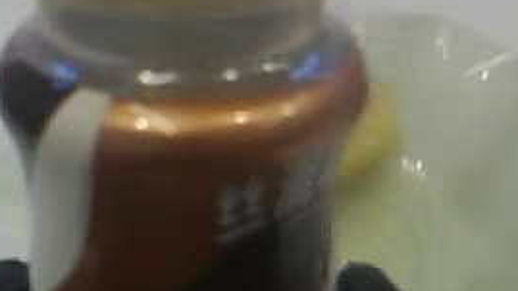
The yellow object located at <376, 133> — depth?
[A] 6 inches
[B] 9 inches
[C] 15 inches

[C]

